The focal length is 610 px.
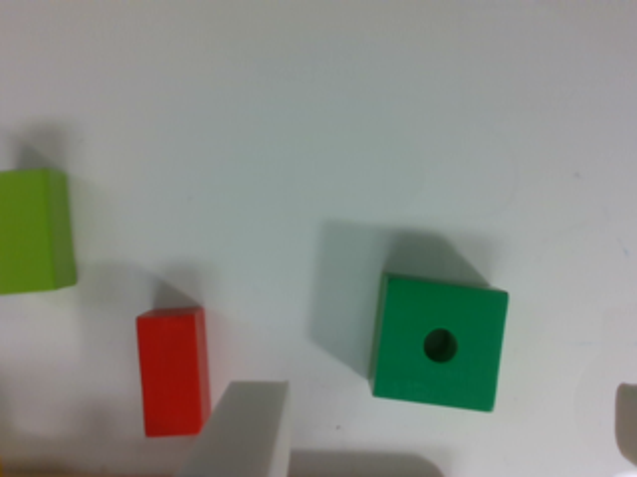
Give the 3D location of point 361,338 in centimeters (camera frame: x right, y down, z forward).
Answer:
(2.3, 5.5, 33.0)

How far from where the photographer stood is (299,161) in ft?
1.07

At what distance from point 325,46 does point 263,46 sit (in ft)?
0.11

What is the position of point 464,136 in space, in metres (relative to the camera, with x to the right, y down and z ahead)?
(0.077, -0.054, 0.326)

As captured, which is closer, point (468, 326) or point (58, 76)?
point (468, 326)

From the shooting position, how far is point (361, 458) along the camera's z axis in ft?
1.09

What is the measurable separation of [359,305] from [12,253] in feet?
0.57

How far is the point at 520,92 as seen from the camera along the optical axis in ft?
1.07

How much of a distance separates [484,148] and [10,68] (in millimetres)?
253

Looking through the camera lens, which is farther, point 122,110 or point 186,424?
point 122,110

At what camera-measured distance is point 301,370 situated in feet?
1.08

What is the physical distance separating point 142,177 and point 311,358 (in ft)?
0.43

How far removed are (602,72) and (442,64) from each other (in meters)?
0.08

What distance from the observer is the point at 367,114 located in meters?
0.33

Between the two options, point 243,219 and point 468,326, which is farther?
point 243,219

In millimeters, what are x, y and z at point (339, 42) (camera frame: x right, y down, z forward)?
(11, -103, 323)

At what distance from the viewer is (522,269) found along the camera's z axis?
1.079 feet

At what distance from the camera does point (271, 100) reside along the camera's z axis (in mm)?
324

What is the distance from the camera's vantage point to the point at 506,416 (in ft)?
1.09

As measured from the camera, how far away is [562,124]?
0.33 m

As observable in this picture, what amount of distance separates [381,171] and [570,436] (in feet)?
0.58
